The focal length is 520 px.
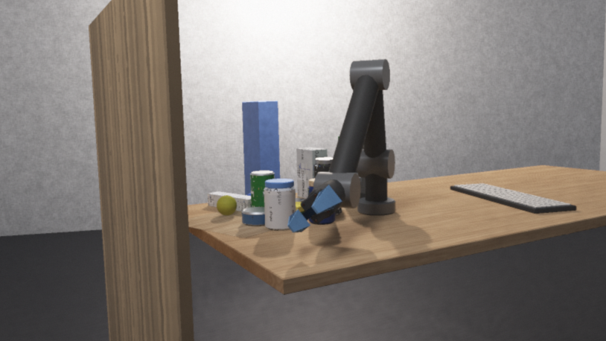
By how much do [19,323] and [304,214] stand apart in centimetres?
189.3

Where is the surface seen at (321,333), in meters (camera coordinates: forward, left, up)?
(2.176, -0.078, -0.676)

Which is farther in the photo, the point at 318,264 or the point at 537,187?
the point at 537,187

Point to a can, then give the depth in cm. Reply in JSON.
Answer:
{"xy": [254, 217], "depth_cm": 131.5}

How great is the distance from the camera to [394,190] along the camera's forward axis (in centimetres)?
181.7

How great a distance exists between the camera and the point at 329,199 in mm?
1021

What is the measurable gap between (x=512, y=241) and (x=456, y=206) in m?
0.33

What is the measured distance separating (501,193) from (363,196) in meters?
0.44

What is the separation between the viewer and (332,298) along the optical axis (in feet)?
8.45

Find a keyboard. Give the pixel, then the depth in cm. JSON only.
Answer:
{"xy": [514, 199], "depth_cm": 152.4}

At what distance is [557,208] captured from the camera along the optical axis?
55.63 inches

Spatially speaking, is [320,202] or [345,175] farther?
[345,175]

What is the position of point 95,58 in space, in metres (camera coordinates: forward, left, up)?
(1.387, 0.552, 0.298)

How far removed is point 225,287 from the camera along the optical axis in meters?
2.76

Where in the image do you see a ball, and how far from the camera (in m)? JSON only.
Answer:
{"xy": [226, 205], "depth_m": 1.433}

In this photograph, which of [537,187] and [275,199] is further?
[537,187]

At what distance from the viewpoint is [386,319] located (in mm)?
2314

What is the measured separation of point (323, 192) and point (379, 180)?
0.44 m

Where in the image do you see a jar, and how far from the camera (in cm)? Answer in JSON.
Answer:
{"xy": [279, 203], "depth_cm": 125.4}

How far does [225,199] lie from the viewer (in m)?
1.44

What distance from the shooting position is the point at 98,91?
138.5 cm
